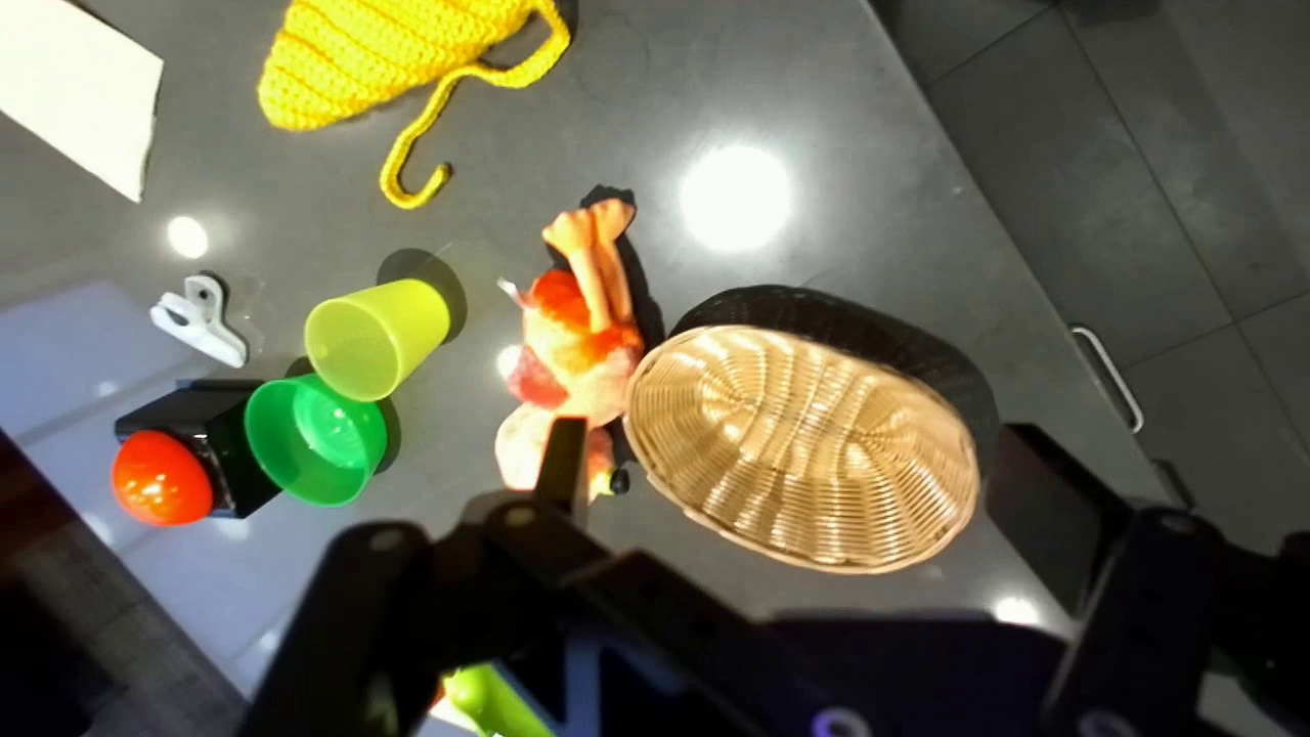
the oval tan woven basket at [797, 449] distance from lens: 527 millimetres
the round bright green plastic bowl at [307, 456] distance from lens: 659 millimetres
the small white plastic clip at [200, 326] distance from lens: 626 millimetres
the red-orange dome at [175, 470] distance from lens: 603 millimetres
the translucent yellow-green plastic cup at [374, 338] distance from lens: 547 millimetres
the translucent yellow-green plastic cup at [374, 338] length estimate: 99 millimetres
